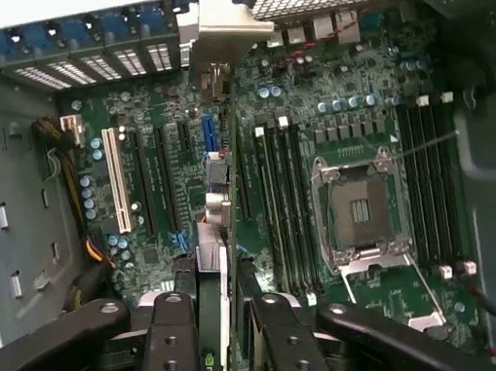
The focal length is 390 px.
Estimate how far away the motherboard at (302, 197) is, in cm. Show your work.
True size: about 31.9 cm
Opposite edges: (89, 230), (459, 174)
Size in pixels = sqrt((459 - 89)^2 + (230 - 174)^2) = 374 px
Distance from the camera = focal length * true size / size in pixels = 390 * 31.9 / 374 = 33.3 cm
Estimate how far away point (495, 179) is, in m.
0.294
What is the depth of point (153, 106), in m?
0.322
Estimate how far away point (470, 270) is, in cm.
31.2
